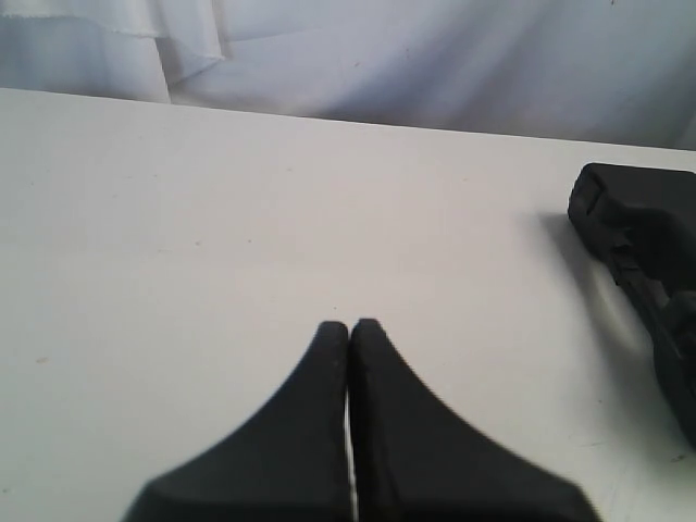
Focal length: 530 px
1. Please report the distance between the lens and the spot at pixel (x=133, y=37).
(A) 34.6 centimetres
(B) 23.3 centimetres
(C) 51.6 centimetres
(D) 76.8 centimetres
(D)
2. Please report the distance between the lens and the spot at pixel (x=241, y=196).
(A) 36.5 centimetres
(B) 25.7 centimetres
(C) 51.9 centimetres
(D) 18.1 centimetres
(C)
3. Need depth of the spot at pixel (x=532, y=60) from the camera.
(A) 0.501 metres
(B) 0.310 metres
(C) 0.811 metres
(C)
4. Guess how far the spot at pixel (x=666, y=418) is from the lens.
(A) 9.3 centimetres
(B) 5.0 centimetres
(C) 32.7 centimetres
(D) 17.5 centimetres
(C)
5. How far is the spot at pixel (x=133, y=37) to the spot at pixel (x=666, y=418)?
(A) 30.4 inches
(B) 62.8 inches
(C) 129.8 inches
(A)
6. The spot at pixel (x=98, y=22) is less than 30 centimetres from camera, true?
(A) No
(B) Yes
(A)
